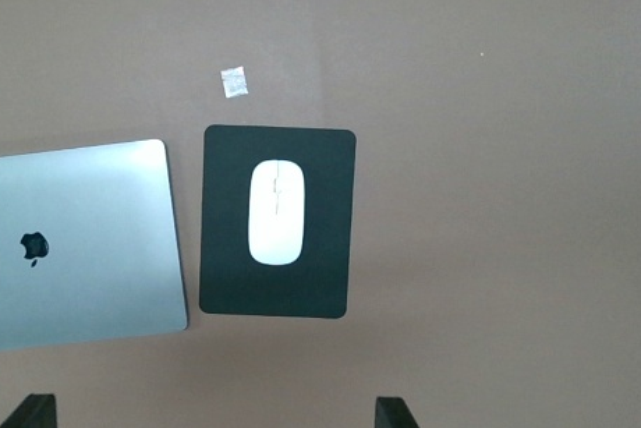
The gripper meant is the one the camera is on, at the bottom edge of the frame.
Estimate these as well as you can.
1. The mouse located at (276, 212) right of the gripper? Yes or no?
yes
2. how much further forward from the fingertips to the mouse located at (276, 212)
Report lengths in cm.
43.0
